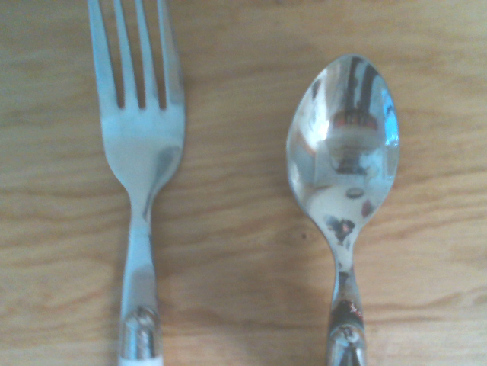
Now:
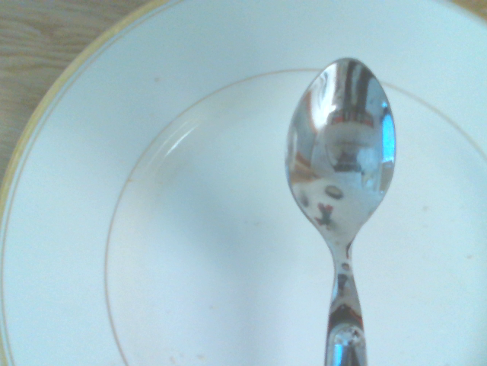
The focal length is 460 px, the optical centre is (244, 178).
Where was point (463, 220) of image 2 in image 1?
out of view
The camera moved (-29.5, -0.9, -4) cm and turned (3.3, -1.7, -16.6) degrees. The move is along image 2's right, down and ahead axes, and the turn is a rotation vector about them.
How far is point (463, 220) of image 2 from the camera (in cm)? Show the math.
Same point in image 1: out of view, so can't triangulate
Depth by eye ≈ 18.8 cm
